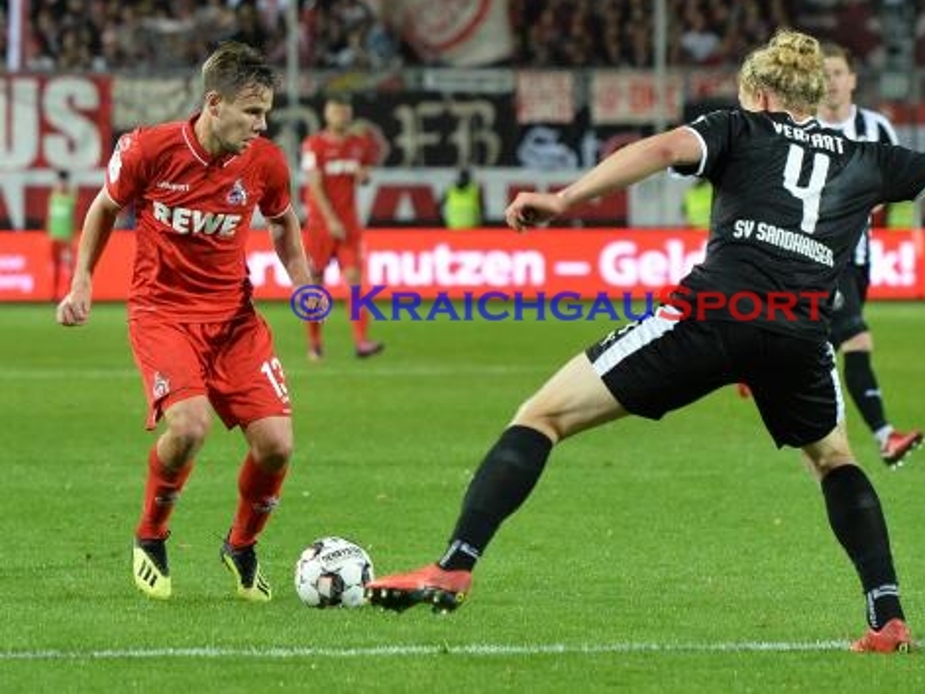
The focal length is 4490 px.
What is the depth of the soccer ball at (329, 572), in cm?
1575.8
